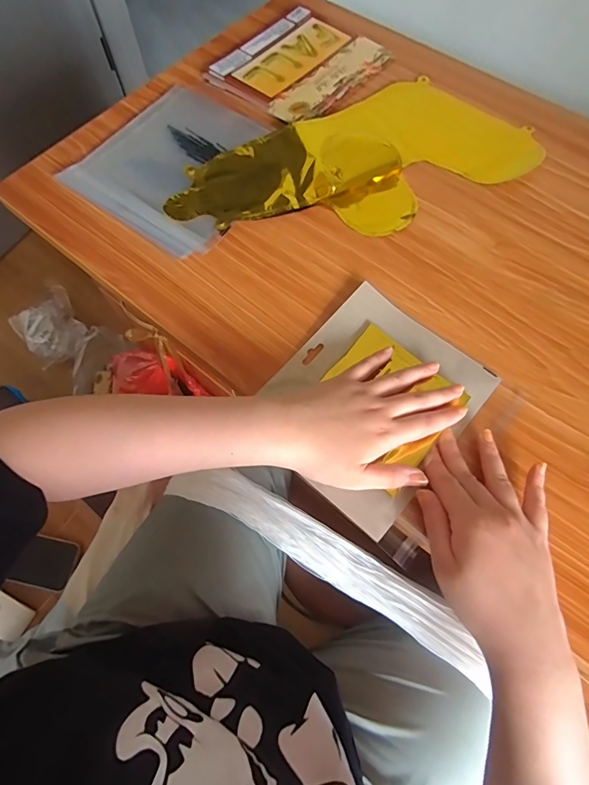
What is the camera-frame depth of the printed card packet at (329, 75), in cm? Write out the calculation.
Edges: (280, 120), (380, 45)
Actual size across the line of sight ≈ 16.2 cm
Apparent size = √((380 - 280)² + (120 - 45)²) = 125 px
Focal length ≈ 430 px
Depth = focal length · actual size / apparent size = 430 · 16.2 / 125 = 55.7 cm
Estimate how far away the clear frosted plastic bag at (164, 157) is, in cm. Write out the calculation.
Edges: (61, 171), (210, 245)
Actual size across the line of sight ≈ 19.7 cm
Apparent size = √((210 - 61)² + (245 - 171)²) = 166 px
Depth = focal length · actual size / apparent size = 430 · 19.7 / 166 = 51.0 cm
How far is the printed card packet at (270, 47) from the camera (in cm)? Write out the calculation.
Edges: (207, 77), (350, 37)
Actual size across the line of sight ≈ 20.1 cm
Apparent size = √((350 - 207)² + (77 - 37)²) = 148 px
Depth = focal length · actual size / apparent size = 430 · 20.1 / 148 = 58.4 cm
